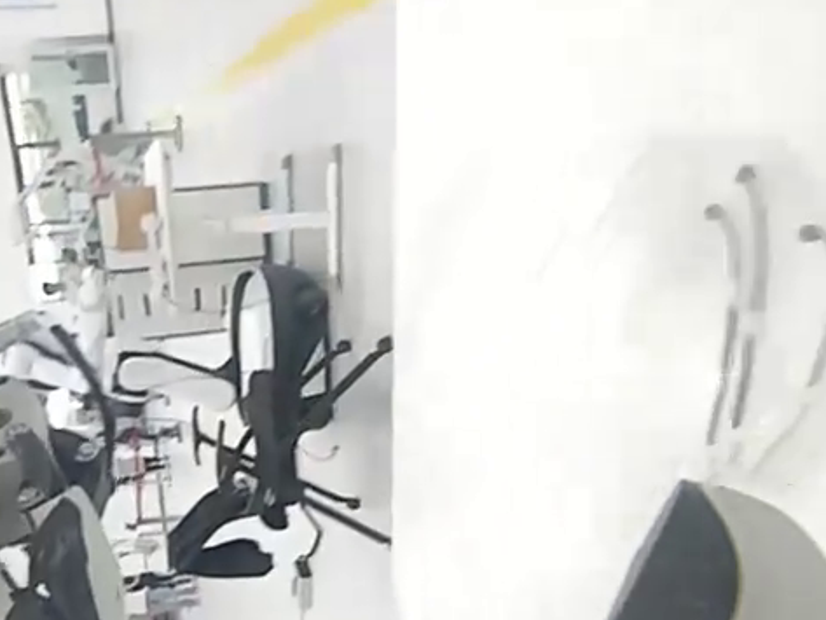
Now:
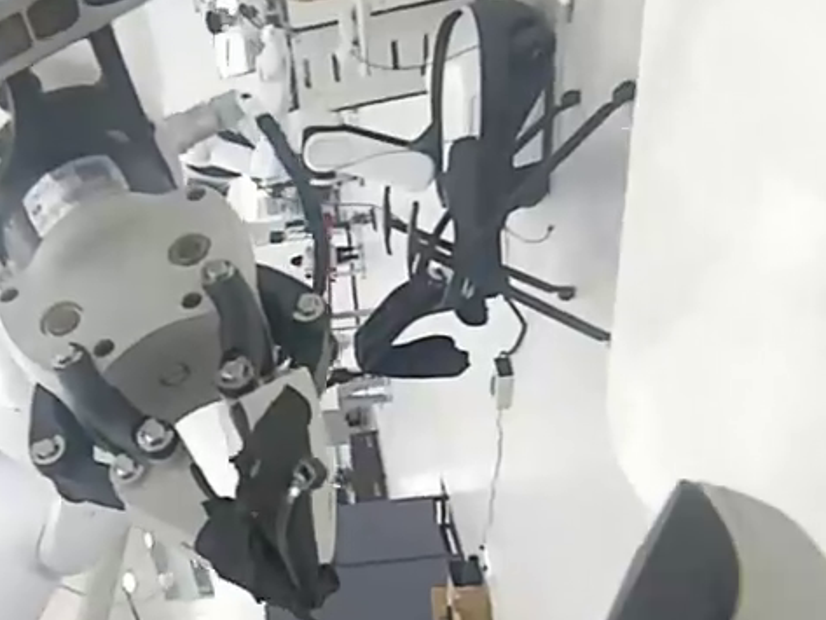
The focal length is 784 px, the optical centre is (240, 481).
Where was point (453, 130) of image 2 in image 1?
[250, 363]
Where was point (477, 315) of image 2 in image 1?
[278, 520]
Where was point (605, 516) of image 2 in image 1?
out of view
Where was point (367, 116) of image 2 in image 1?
[175, 346]
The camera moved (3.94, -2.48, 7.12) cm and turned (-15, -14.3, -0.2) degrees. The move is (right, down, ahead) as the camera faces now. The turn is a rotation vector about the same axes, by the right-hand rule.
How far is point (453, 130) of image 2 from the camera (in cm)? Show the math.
Match in image 1: (250, 363)
Lens distortion: small
Without the rotation = (250, 363) rotated by (15, 14.3, 0.2) degrees = (462, 129)
Disparity in x = 462 − 453 = 9 px, too small to triangulate
Depth ≈ 273.0 cm
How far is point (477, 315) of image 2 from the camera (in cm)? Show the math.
Match in image 1: (278, 520)
Lens distortion: small
Without the rotation = (278, 520) rotated by (15, 14.3, 0.2) degrees = (485, 309)
Disparity in x = 485 − 477 = 8 px, too small to triangulate
Depth ≈ 229.8 cm
